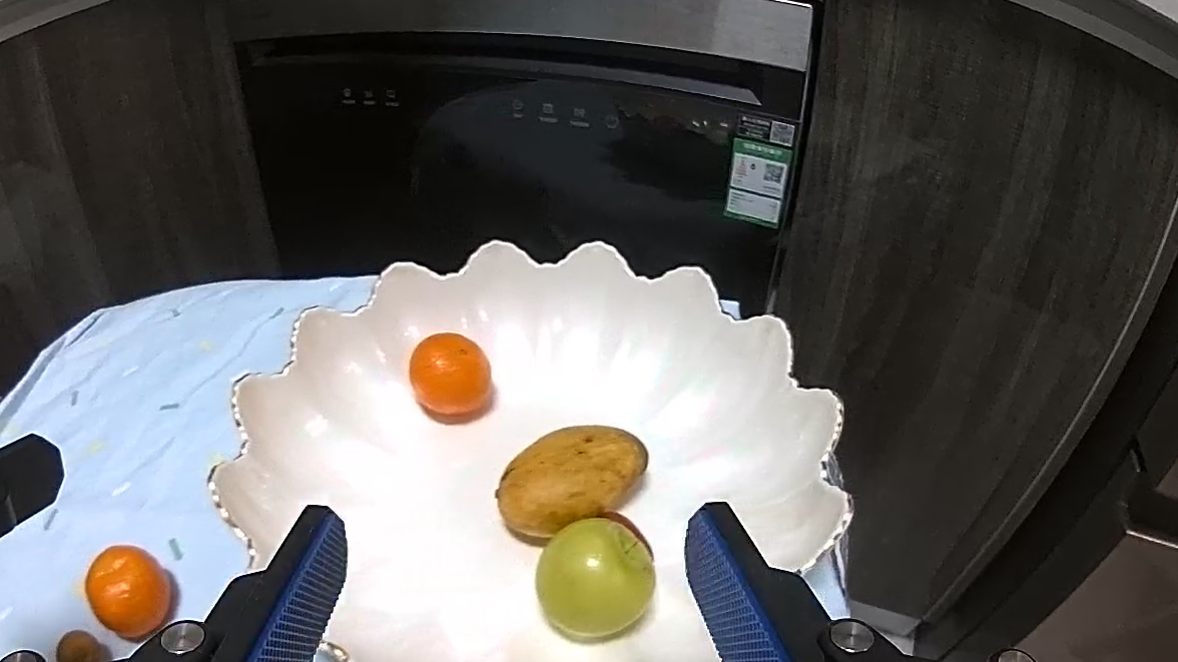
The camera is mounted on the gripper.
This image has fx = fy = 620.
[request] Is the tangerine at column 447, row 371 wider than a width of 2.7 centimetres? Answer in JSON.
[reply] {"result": true}
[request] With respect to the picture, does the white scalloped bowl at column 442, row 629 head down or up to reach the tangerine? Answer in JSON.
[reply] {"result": "up"}
